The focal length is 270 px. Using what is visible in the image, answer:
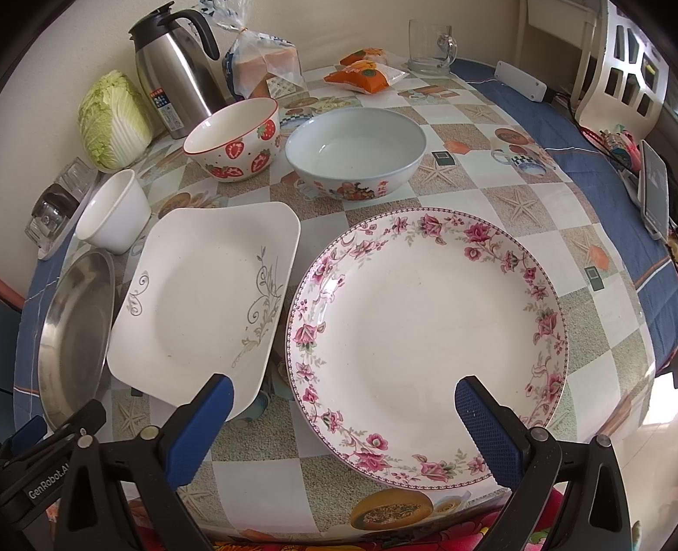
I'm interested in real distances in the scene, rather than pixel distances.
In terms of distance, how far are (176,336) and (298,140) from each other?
0.195 m

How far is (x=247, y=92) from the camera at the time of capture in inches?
13.29

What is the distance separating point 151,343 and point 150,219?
0.182 meters

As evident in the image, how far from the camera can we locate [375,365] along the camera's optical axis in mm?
157

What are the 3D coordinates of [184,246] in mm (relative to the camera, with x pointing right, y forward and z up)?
(-146, 222, 30)

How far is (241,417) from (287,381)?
0.042 metres

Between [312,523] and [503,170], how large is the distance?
35.3cm

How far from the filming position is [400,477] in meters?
0.105

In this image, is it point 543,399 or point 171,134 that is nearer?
point 543,399

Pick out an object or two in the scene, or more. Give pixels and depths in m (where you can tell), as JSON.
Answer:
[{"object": "white dining chair", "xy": [628, 70]}, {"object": "steel thermos jug", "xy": [174, 64]}, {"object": "glass mug", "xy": [430, 45]}, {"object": "round table", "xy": [502, 174], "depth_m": 0.230}, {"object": "napa cabbage", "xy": [113, 118]}]

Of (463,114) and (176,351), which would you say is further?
(463,114)

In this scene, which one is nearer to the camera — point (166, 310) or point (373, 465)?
point (373, 465)

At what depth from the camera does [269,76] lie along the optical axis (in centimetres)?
32.9

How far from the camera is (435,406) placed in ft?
0.456

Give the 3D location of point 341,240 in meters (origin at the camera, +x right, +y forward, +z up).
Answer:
(0.002, 0.176, 0.023)

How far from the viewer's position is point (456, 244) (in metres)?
0.182

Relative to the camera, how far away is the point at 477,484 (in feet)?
0.369

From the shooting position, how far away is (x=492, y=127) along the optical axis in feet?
0.899
